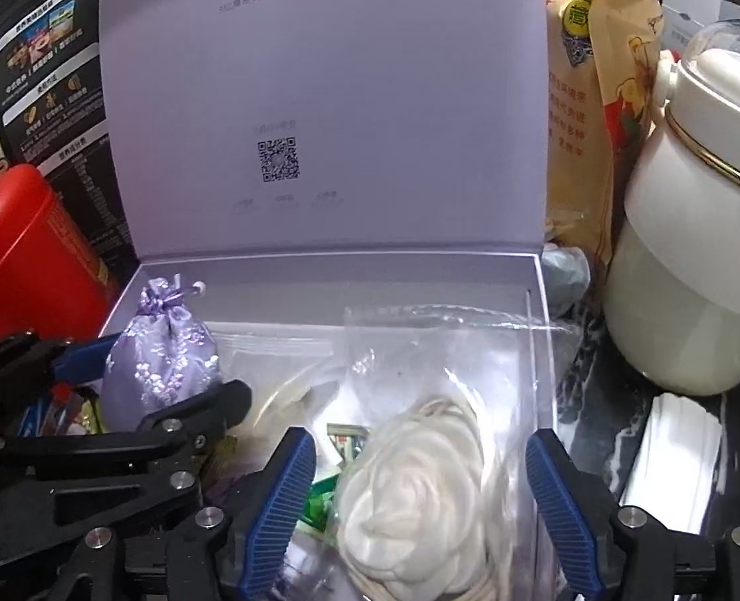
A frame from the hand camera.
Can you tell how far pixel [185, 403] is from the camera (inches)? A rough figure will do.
Roughly 5in

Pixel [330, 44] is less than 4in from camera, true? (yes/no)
No

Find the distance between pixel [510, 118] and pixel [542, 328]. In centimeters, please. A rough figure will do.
Roughly 8cm

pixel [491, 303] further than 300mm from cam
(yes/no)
No

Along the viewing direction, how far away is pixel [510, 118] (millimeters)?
Roughly 138mm

